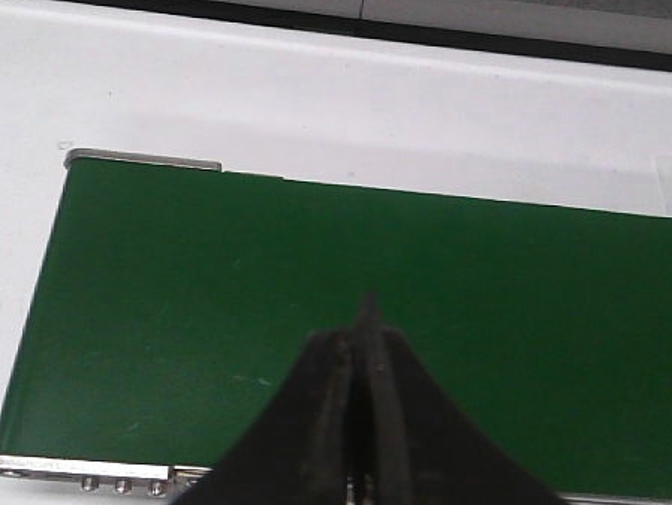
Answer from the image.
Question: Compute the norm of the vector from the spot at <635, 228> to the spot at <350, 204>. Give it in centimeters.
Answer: 15.6 centimeters or so.

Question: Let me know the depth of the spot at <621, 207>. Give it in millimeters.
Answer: 488 millimeters or so.

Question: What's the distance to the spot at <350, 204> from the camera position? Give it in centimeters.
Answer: Depth: 38.7 centimeters.

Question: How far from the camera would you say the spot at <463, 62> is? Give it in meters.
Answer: Maybe 0.527 meters.

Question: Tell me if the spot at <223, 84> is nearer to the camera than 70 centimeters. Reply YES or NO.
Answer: YES

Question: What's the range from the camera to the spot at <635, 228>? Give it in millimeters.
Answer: It's about 399 millimeters away.

